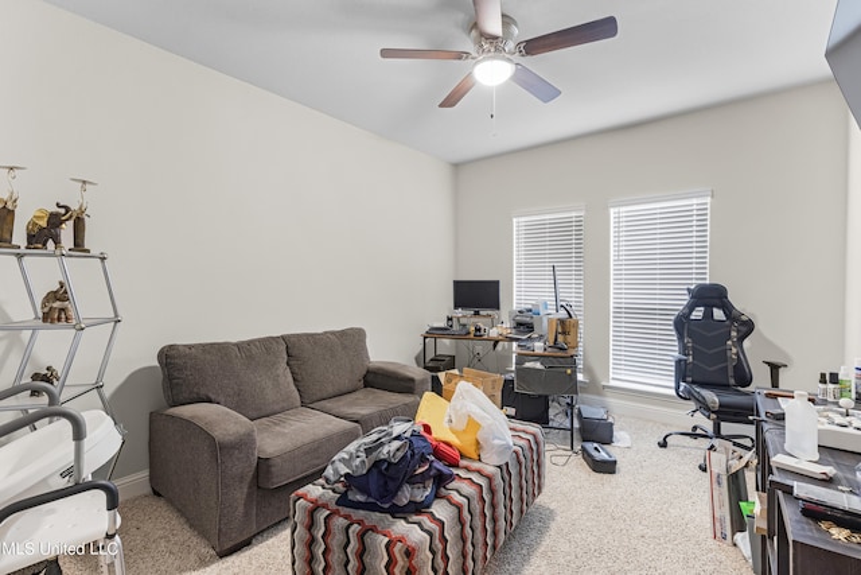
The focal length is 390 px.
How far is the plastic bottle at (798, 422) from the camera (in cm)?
141.9
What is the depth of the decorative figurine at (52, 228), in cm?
185.4
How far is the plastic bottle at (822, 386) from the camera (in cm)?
194.3
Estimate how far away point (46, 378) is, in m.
1.981
